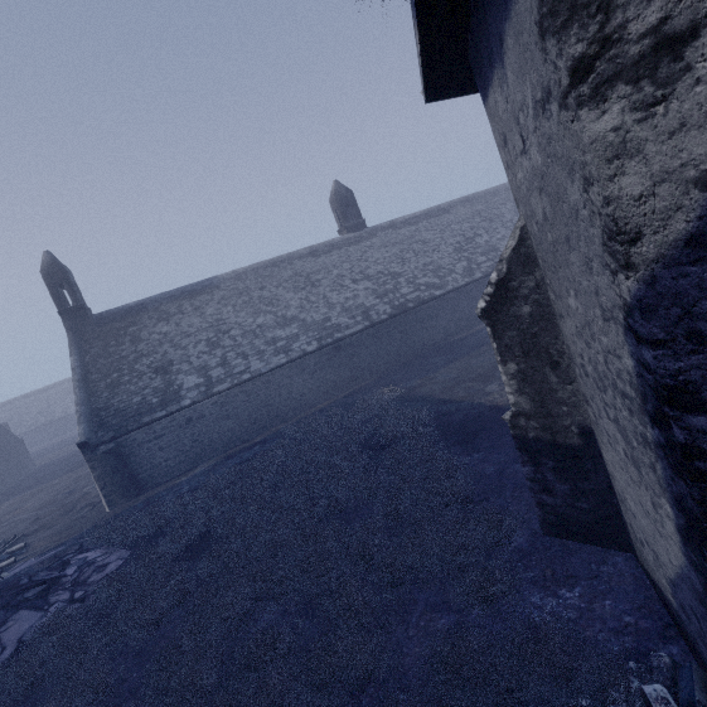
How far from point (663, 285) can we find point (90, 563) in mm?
15643

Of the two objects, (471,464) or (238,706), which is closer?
(238,706)

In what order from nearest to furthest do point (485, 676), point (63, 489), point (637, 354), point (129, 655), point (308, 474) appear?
point (637, 354)
point (485, 676)
point (129, 655)
point (308, 474)
point (63, 489)

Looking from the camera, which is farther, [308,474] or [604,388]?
[308,474]

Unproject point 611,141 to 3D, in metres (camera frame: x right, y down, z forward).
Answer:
(1.52, -1.25, 2.37)

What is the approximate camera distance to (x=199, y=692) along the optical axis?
622 cm

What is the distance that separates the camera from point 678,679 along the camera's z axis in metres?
4.27

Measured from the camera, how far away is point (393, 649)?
6022 mm

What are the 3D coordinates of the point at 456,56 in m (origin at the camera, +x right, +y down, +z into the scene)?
(1.29, -3.72, 4.93)

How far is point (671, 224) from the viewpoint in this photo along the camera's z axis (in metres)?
2.30

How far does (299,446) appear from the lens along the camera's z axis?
15022 millimetres

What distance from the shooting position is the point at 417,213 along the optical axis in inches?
1269

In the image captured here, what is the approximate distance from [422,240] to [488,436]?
2140 centimetres

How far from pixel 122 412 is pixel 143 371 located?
250 cm

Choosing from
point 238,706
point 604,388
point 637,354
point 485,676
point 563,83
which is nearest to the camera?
point 563,83

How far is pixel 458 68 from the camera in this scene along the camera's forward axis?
17.7 feet

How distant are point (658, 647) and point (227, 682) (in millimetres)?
5684

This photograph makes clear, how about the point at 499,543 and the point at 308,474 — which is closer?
the point at 499,543

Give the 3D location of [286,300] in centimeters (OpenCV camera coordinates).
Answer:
(-407, -325, 2430)

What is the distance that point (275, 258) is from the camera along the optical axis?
2742 centimetres

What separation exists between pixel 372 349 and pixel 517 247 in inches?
699

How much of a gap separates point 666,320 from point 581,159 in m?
1.18

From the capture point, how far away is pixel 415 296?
2482 cm
